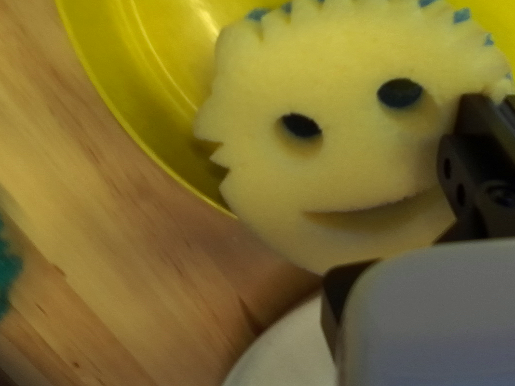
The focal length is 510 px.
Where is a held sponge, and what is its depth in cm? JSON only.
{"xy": [347, 63], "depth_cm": 15.1}
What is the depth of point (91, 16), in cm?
19.2
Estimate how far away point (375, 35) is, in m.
0.15
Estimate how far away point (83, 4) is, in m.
0.19
